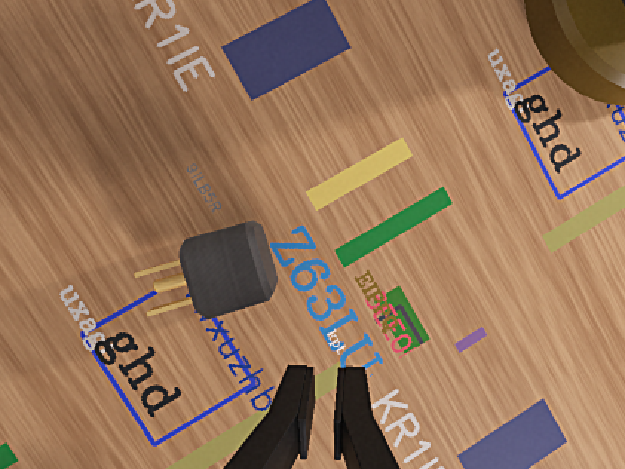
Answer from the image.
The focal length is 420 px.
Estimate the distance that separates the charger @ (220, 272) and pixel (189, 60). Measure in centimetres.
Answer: approximately 8.4 cm
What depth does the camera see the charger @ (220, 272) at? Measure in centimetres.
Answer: approximately 12.6 cm
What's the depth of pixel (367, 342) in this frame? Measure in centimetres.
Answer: approximately 16.6 cm
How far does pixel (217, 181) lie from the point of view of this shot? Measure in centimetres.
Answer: approximately 16.1 cm
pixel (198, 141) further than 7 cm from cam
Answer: yes
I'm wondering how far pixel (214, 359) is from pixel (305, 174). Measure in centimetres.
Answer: approximately 7.8 cm
